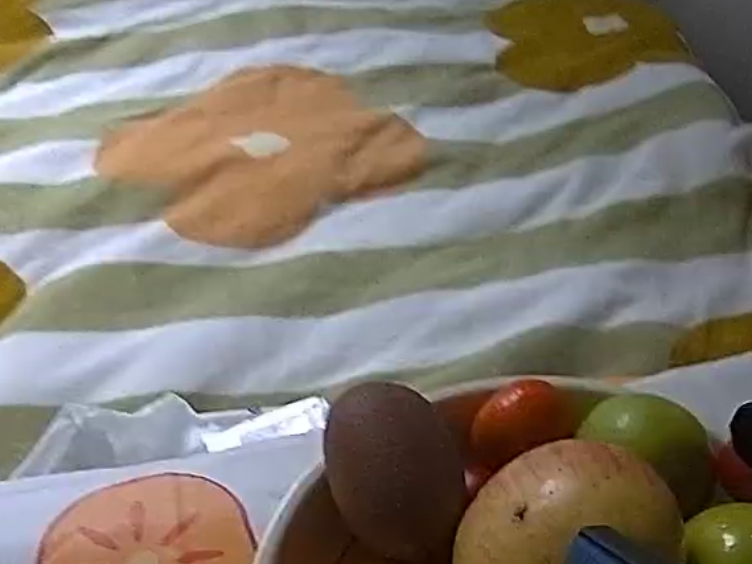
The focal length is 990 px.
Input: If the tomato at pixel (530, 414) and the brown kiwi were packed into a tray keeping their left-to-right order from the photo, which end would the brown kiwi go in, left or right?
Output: left
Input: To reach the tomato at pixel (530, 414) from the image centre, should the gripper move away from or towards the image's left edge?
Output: away from
